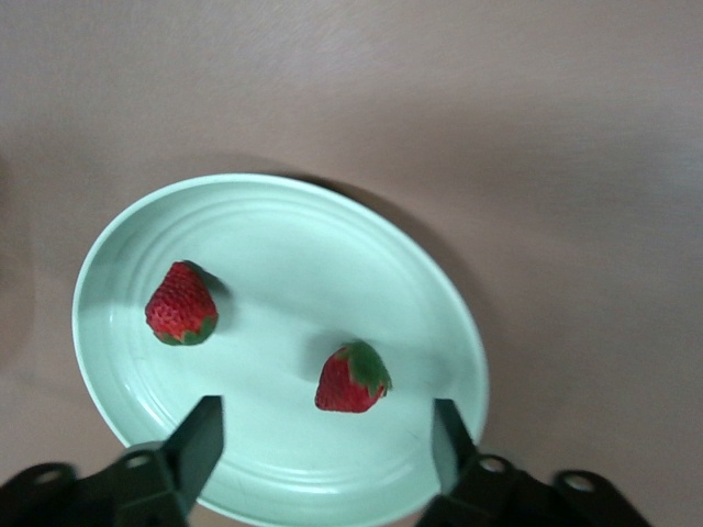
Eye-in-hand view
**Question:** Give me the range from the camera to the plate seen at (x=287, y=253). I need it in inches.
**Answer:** Roughly 7.7 inches from the viewpoint.

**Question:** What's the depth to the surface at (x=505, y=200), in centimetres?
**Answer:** Estimated at 17.5 centimetres.

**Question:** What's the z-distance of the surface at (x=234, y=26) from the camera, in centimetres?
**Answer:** Maybe 16.6 centimetres.

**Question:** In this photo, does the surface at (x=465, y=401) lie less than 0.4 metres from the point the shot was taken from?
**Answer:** yes

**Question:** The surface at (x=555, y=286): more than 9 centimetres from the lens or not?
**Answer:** yes

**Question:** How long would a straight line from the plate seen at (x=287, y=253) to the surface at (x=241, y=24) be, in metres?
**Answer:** roughly 0.094 metres

